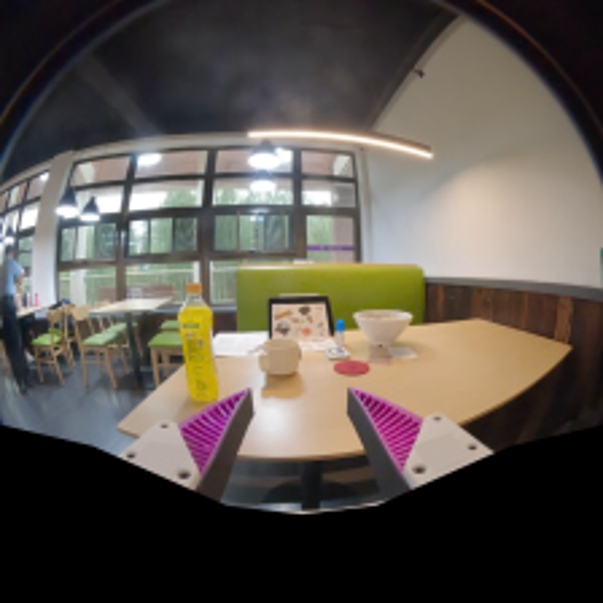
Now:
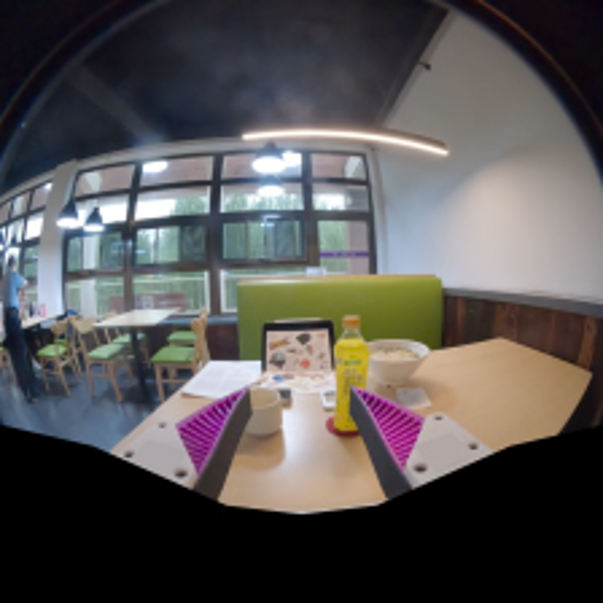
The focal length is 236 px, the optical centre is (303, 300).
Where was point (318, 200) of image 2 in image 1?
[307, 196]
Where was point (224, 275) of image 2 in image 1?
[214, 267]
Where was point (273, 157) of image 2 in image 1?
[267, 153]
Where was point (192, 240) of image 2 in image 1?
[184, 232]
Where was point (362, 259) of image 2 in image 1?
[347, 253]
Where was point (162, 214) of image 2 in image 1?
[155, 205]
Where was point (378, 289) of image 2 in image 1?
[364, 276]
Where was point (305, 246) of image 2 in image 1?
[294, 239]
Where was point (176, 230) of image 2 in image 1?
[168, 221]
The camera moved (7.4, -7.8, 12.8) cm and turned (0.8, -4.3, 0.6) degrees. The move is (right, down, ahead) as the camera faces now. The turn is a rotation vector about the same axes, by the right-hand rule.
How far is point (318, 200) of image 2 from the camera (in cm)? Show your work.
Same point in image 1: (307, 196)
Lens distortion: too large to triangulate
Depth: about 324.5 cm
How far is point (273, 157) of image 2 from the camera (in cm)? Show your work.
Same point in image 1: (267, 153)
Lens distortion: too large to triangulate
Depth: about 179.8 cm
